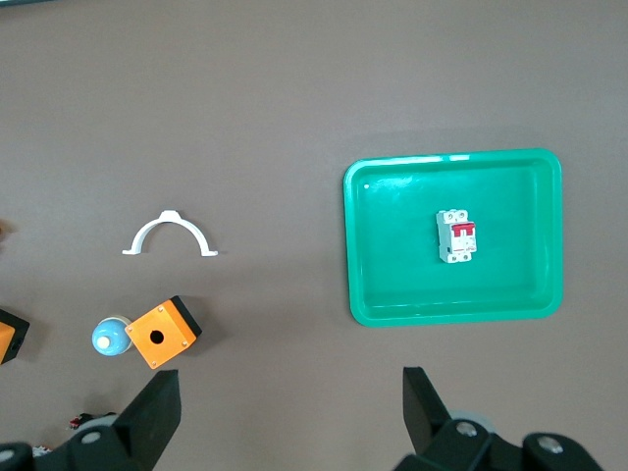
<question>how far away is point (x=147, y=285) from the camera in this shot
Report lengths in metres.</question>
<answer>Approximately 0.630 m.</answer>
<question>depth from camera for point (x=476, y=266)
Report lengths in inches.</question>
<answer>Approximately 24.2 in.</answer>
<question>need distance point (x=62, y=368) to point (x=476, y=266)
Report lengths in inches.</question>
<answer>Approximately 28.3 in.</answer>
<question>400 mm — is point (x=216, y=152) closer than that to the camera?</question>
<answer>Nope.</answer>
